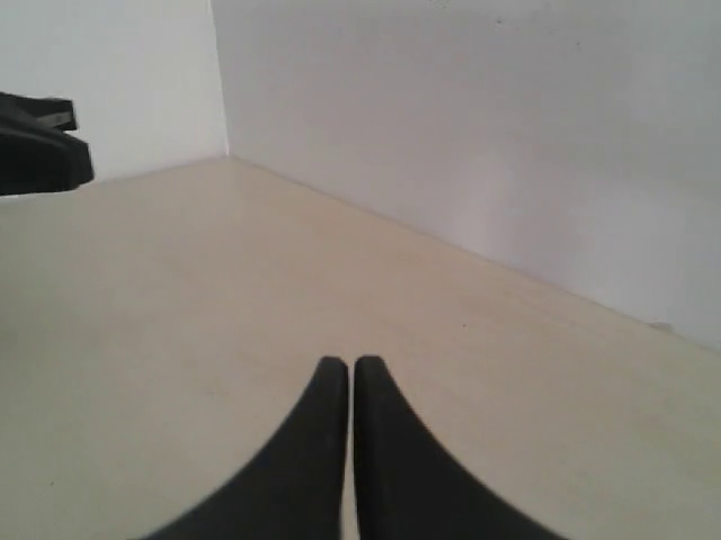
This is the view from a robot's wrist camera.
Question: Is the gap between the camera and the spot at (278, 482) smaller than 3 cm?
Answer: Nope.

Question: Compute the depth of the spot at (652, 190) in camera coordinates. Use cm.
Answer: 52.7 cm.

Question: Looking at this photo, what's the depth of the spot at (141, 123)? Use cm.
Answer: 95.2 cm.

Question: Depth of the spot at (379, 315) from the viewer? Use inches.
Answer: 22.8 in.

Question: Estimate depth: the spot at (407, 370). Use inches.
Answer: 19.6 in.

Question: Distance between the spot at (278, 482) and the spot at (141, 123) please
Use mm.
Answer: 982 mm.

